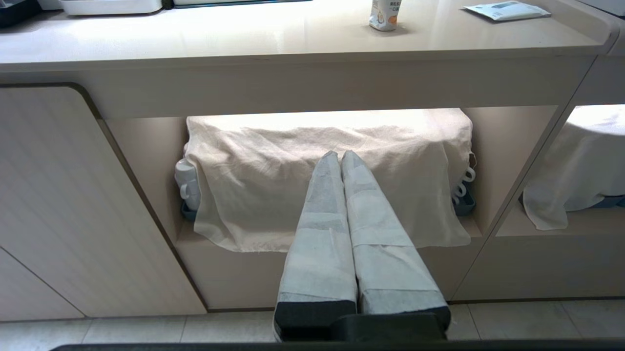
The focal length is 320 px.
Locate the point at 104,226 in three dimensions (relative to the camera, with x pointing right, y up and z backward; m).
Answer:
(-0.487, -0.113, -0.726)

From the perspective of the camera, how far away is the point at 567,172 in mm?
799

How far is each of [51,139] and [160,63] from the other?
268mm

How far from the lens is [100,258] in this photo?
2.677 feet

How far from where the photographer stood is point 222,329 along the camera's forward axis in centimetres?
105.4

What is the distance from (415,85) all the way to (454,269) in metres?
0.65

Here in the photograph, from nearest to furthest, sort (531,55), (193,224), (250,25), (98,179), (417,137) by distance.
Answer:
1. (531,55)
2. (250,25)
3. (98,179)
4. (417,137)
5. (193,224)

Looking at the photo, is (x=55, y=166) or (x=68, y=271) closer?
(x=55, y=166)

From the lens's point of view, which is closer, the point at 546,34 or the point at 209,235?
the point at 546,34

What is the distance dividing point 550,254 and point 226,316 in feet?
3.36

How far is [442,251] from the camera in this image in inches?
34.03

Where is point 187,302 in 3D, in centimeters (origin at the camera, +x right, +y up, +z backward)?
(-40.2, -39.3, -99.6)

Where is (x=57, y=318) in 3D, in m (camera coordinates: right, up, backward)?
(-0.864, -0.473, -1.048)

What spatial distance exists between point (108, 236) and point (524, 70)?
0.92 metres

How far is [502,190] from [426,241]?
218 millimetres

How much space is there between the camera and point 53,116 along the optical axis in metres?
0.52

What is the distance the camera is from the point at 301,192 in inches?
31.44

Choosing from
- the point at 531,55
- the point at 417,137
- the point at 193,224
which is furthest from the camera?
the point at 193,224

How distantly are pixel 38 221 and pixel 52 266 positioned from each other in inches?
8.04

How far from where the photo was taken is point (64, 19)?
623 millimetres

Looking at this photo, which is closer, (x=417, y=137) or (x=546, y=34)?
(x=546, y=34)

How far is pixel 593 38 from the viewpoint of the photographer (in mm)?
486

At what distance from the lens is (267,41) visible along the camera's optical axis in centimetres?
51.1
